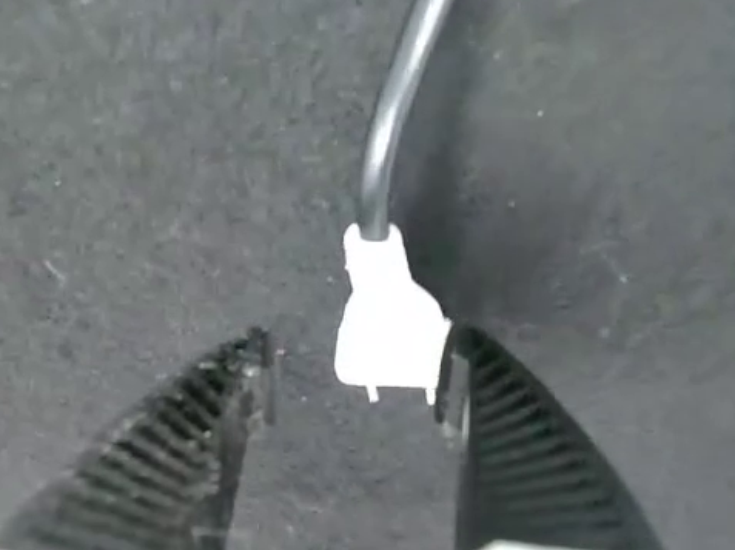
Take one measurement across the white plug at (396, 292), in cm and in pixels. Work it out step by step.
Physical size ≈ 2.8 cm
Opposite edges: (389, 385), (401, 235)
Size in pixels = √((401 − 389)² + (385 − 235)²) = 150 px
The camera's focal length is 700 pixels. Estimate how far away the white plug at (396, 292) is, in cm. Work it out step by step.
Distance = focal length × physical size ÷ size in pixels = 700 × 2.8 ÷ 150 = 13.1 cm
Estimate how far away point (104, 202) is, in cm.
13.9
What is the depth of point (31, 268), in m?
0.151
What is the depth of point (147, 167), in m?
0.134
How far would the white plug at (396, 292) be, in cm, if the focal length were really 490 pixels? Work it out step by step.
Distance = focal length × physical size ÷ size in pixels = 490 × 2.8 ÷ 150 = 9.1 cm
